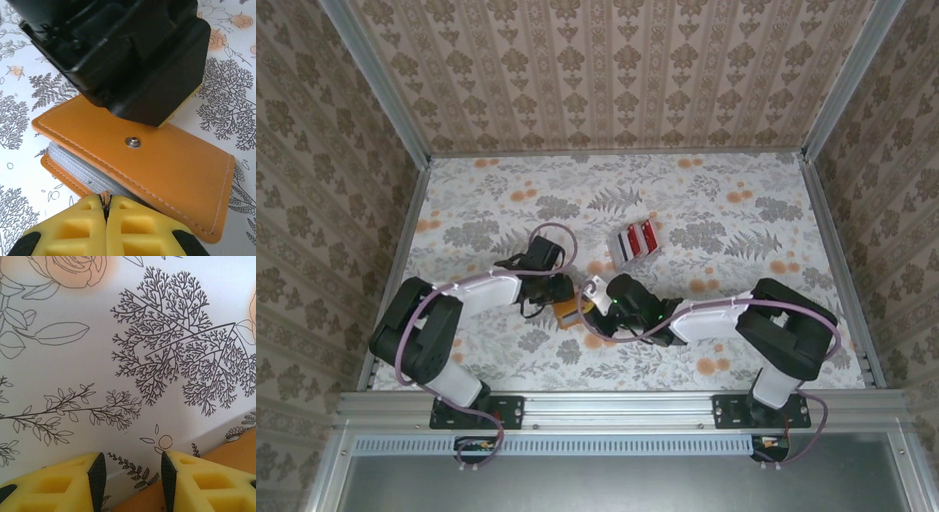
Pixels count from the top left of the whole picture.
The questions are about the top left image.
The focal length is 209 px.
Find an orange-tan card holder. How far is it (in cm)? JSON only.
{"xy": [155, 160], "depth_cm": 11.1}
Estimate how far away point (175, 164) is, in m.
0.112
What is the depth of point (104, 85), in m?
0.089
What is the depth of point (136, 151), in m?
0.113
